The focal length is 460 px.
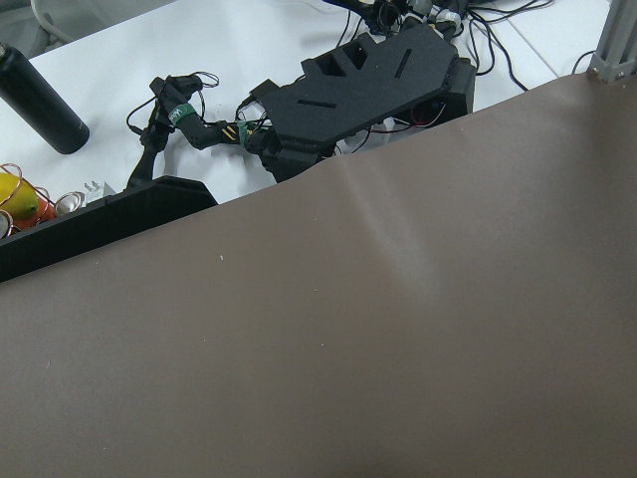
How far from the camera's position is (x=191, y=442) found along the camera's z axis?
42.6 centimetres

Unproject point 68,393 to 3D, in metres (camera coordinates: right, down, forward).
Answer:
(-0.260, 0.158, 0.479)

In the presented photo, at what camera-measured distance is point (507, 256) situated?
44.8cm

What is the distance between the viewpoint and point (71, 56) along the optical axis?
1003 millimetres

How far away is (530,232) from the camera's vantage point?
0.45m

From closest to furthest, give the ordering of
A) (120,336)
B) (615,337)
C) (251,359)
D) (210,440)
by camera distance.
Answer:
(615,337)
(210,440)
(251,359)
(120,336)

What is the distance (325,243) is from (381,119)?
17.1 centimetres

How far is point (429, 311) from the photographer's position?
438 mm

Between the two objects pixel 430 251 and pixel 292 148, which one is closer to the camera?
pixel 430 251

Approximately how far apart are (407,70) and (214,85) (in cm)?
41.0

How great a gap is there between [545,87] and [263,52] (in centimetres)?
51.8

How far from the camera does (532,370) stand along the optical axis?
39.2 cm

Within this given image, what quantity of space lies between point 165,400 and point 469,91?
1.615ft

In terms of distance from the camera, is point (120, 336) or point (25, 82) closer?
point (120, 336)

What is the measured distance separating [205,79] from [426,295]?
24.71 inches

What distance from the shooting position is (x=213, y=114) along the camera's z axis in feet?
2.64

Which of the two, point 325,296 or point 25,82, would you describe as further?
point 25,82

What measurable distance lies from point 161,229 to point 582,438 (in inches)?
18.73

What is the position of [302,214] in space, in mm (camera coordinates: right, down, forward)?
(-19, -31, 525)

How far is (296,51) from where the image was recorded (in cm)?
84.0

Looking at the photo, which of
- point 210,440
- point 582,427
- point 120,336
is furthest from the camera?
point 120,336

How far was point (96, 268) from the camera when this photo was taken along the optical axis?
1.819ft

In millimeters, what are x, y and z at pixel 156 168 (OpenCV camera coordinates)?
(-265, -119, 757)
